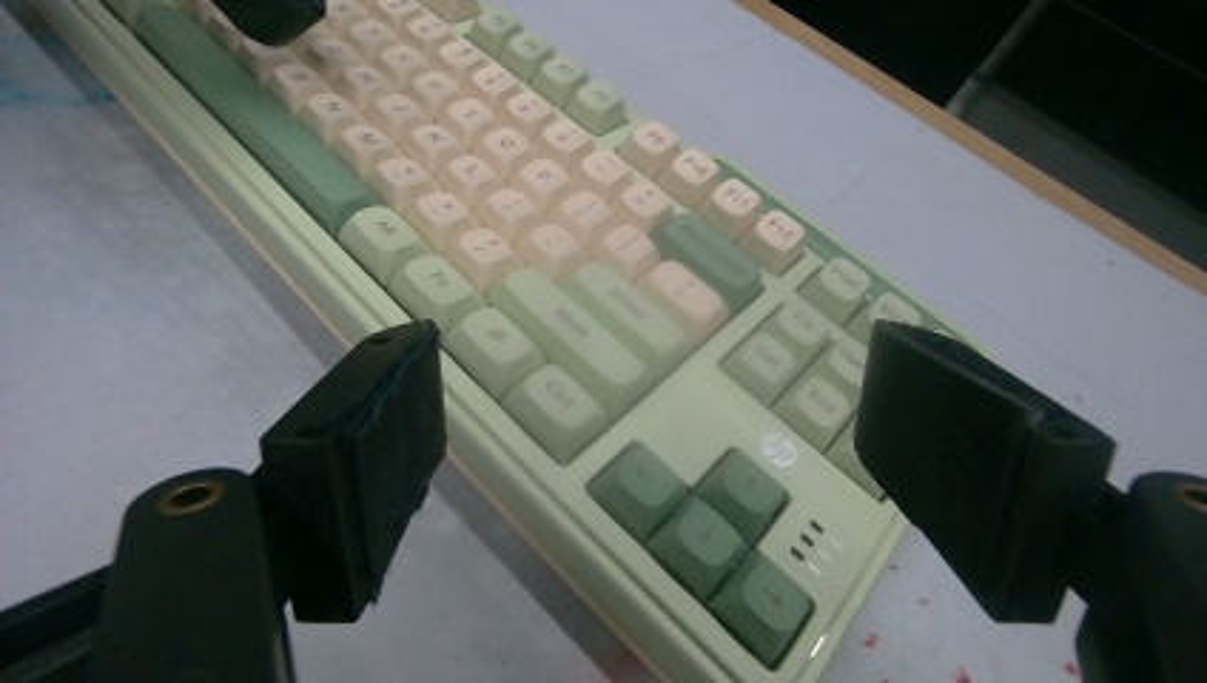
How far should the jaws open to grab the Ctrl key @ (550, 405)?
About 0.8 inches.
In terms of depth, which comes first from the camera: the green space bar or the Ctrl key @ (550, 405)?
The Ctrl key.
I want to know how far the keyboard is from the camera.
About 7.7 inches.
